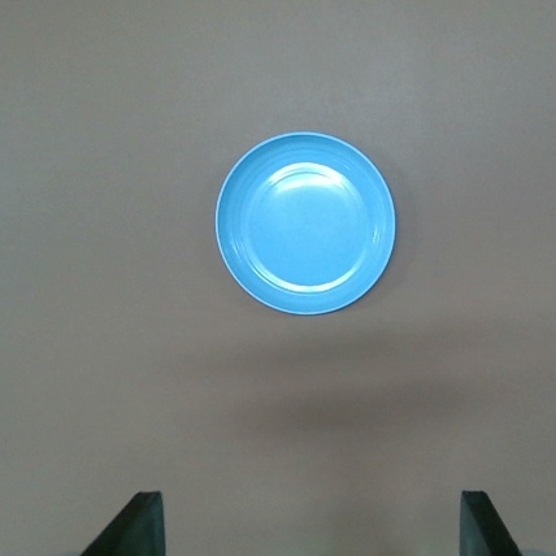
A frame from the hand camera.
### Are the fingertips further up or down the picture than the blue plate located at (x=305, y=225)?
down

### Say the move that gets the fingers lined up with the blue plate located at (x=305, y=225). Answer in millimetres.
35 mm left, 124 mm up

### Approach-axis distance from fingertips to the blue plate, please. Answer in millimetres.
417 mm

